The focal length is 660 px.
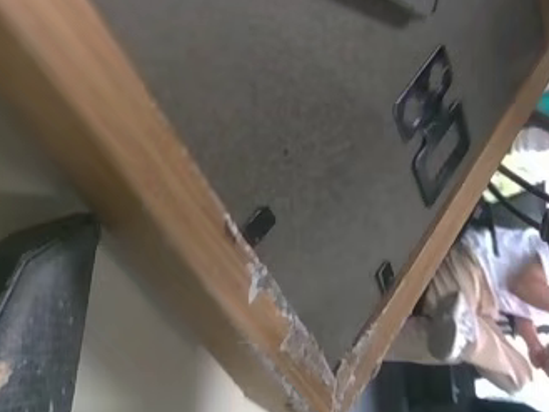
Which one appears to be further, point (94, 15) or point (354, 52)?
point (354, 52)

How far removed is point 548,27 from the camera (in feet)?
0.585

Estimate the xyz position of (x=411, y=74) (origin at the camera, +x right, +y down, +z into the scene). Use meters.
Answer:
(0.028, -0.027, 0.136)

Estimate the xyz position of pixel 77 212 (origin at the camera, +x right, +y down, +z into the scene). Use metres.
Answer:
(-0.025, 0.001, 0.082)

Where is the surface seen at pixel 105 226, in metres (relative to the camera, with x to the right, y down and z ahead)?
(-0.022, 0.003, 0.087)

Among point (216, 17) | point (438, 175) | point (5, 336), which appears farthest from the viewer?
point (438, 175)

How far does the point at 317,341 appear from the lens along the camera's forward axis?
0.103 m

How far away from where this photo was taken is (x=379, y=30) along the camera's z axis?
0.125 metres

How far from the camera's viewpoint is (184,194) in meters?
0.093

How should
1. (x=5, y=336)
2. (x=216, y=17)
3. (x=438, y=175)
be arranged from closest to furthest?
(x=5, y=336)
(x=216, y=17)
(x=438, y=175)

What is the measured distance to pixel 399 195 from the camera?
0.127 m

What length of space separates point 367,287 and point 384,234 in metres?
0.012

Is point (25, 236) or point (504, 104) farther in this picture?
point (504, 104)

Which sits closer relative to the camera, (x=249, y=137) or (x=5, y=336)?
(x=5, y=336)

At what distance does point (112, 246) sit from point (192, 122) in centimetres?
2.1

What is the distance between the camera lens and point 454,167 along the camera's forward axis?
0.144 metres

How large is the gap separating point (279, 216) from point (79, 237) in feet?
0.134

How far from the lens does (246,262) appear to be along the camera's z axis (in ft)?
0.344

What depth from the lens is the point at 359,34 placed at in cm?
12.2

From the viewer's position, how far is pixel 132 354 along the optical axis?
111mm

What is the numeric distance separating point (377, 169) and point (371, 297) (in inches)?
1.03

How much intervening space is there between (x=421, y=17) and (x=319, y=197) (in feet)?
0.141

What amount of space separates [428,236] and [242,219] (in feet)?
0.133
